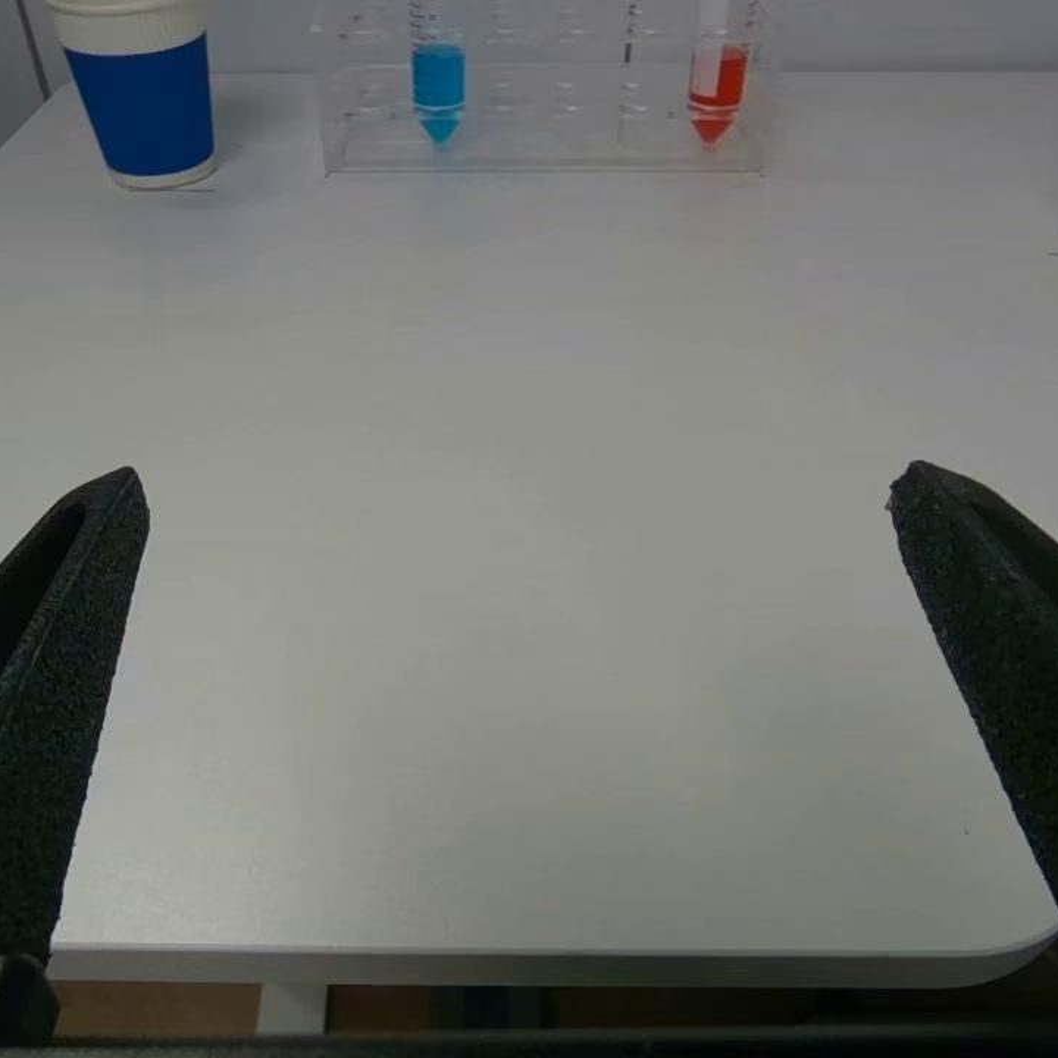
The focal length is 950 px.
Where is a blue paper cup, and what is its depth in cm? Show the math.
Pixel: (135, 108)
Edges: (81, 96), (209, 87)
Apparent size = √((209 − 81)² + (96 − 87)²) = 128 px
True size ≈ 6.4 cm
Distance = focal length × true size / apparent size = 950 × 6.4 / 128 = 47.5 cm
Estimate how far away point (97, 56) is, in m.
0.465
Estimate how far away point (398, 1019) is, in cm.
21.7
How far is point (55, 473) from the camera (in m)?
0.335
